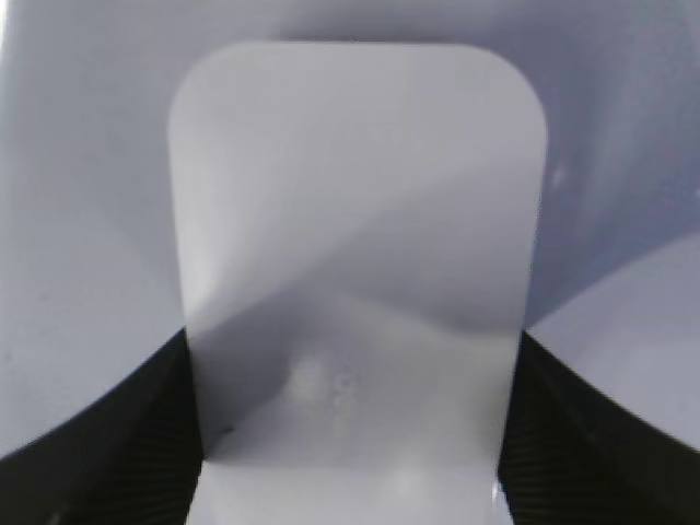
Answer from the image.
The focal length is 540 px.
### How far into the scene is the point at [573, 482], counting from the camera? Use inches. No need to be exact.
3 in.

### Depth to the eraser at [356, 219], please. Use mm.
93 mm.

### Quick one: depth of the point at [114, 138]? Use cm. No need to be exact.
11 cm.

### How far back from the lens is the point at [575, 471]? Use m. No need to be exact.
0.08 m.

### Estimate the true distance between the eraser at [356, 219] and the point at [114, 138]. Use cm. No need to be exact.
6 cm.

